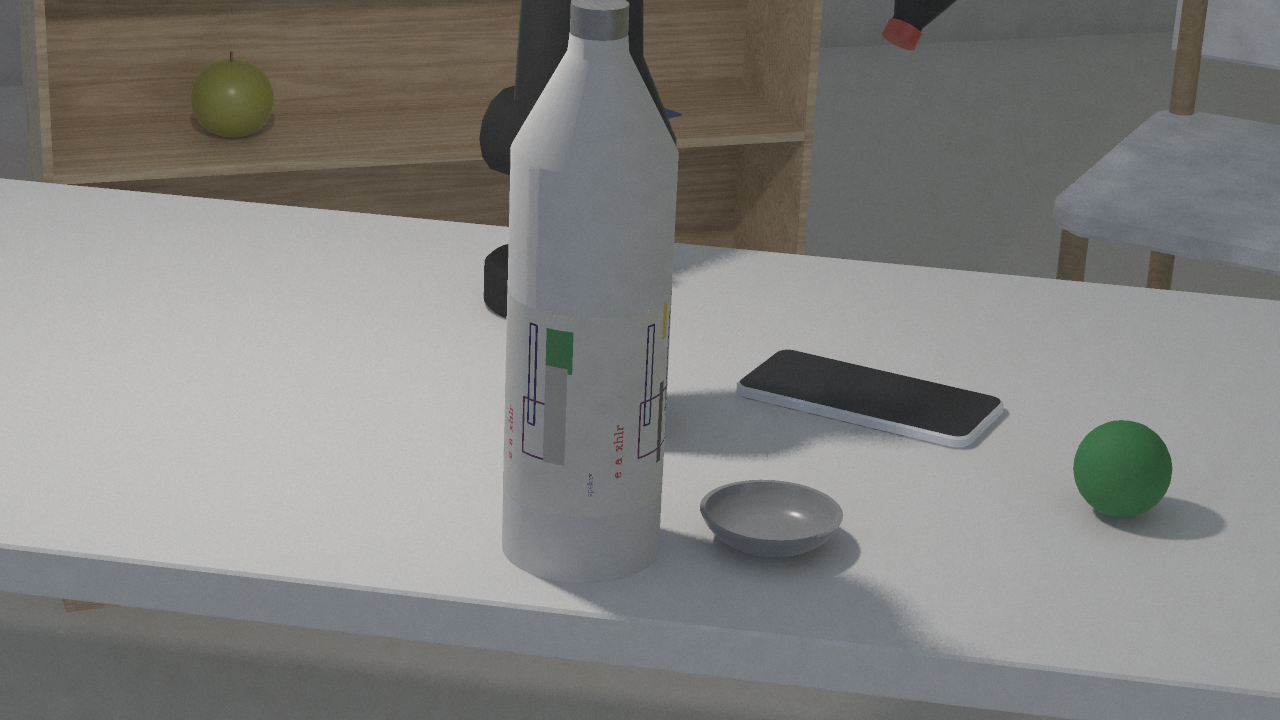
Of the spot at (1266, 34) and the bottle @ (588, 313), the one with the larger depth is the spot at (1266, 34).
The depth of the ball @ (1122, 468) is 1.41m.
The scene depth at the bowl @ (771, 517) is 1.41m.
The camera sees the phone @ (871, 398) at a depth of 1.57m.
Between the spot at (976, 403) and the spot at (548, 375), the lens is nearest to the spot at (548, 375).
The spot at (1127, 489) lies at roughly 1.41m from the camera.
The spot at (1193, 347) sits 1.70m from the camera.
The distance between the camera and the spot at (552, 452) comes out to 1.31m.
